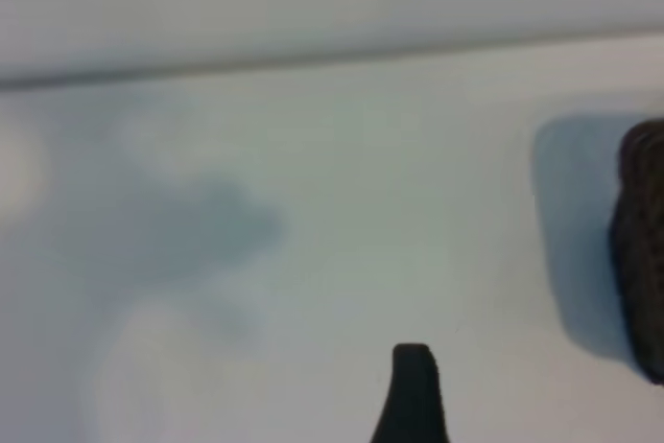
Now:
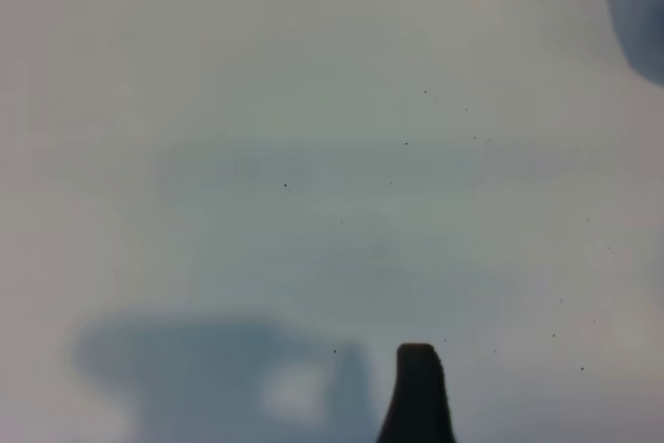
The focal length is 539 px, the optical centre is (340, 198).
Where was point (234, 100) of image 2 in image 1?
[203, 415]
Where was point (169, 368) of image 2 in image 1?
out of view
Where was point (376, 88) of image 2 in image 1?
[339, 377]
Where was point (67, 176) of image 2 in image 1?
out of view
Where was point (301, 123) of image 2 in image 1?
[270, 431]
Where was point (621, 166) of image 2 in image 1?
out of view
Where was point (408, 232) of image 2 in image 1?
out of view
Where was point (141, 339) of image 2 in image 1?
out of view
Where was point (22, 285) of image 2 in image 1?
out of view
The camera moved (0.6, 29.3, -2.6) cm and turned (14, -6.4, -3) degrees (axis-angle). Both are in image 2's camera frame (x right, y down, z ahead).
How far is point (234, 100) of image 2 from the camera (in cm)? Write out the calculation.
Match in image 1: (203, 415)
Lens distortion: small
With the camera's turn undone = (203, 415) rotated by (-14, 6.4, 3) degrees = (235, 573)
Shift in y = 573 - 100 = 473 px
Pixels from centre = 573 - 198 = 375 px
Depth = (focal length × move down - pixels from centre × move ahead) / shift = (539 × 29.3 - 375 × (-2.6)) / 473 = (15792.7 - (-975)) / 473 = 16767.7 / 473 = 35.4 cm
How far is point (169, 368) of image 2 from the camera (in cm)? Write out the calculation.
Match in image 1: out of view, so can't triangulate
Estimated depth ≈ 28.4 cm
